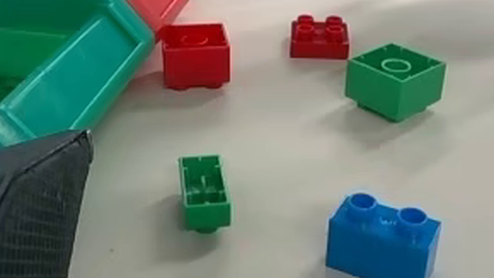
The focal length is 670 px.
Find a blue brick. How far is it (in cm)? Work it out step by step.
Pixel: (382, 244)
Opposite edges: (329, 223), (434, 258)
Size in pixels = √((434 − 329)² + (258 − 223)²) = 111 px
Actual size ≈ 3.4 cm
Distance = focal length × actual size / size in pixels = 670 × 3.4 / 111 = 20.5 cm
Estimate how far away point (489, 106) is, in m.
0.324
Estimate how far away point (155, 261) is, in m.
0.222
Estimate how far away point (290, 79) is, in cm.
34.8
